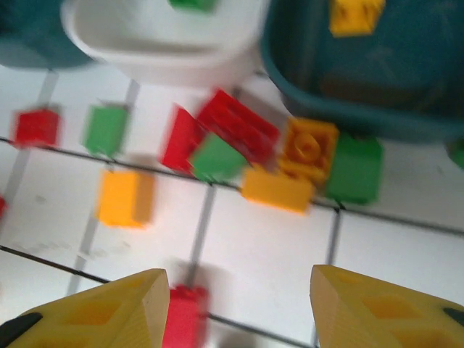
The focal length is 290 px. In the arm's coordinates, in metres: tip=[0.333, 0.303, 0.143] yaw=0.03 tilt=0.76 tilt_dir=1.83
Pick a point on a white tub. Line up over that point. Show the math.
White tub: pixel (159, 44)
Spot straight below the gripper: (273, 268)
Gap right in the picture ≈ -0.096 m
Gap up in the picture ≈ 0.205 m
Picture right, in the arm's axes = (cos(yaw), sin(yaw)) = (cos(0.03), sin(0.03)) = (1.000, 0.030)
Picture up, in the arm's axes = (-sin(yaw), cos(yaw)) = (-0.030, 1.000)
Move = gap right × picture right + gap up × picture up = -0.096 × (1.000, 0.030) + 0.205 × (-0.030, 1.000) = (-0.102, 0.202) m
Goal = tip + move = (0.333, 0.303) + (-0.102, 0.202) = (0.231, 0.505) m
Length of the move = √((-0.102)² + 0.202²) = 0.226 m
Already lined up (within 0.02 m)? 0.226 ≥ 0.02, so no
